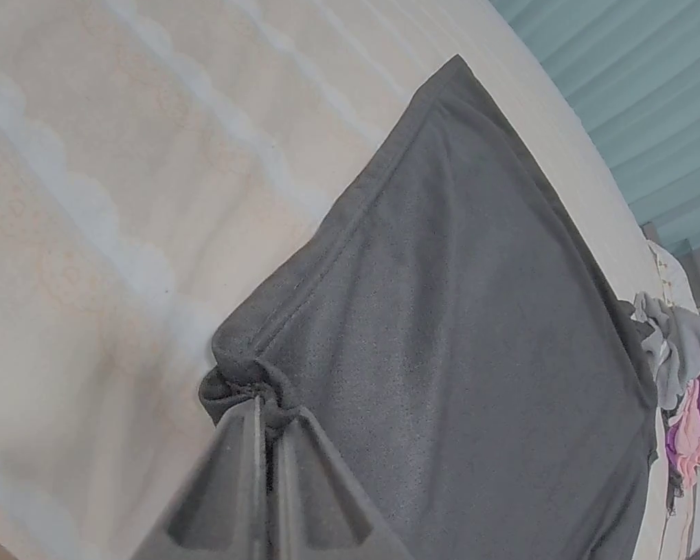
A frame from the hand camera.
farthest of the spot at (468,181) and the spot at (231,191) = The spot at (468,181)
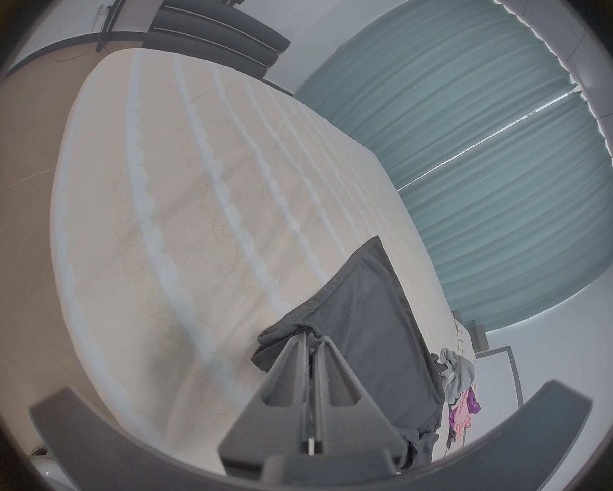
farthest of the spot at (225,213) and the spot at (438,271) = The spot at (438,271)
